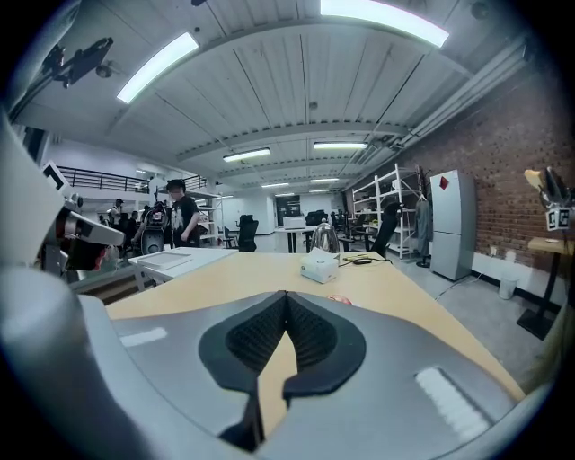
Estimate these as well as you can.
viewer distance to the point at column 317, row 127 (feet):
7.6
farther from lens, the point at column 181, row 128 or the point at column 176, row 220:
point at column 181, row 128
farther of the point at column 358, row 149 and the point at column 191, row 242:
point at column 358, row 149
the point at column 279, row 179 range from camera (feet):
16.5
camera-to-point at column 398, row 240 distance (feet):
9.9
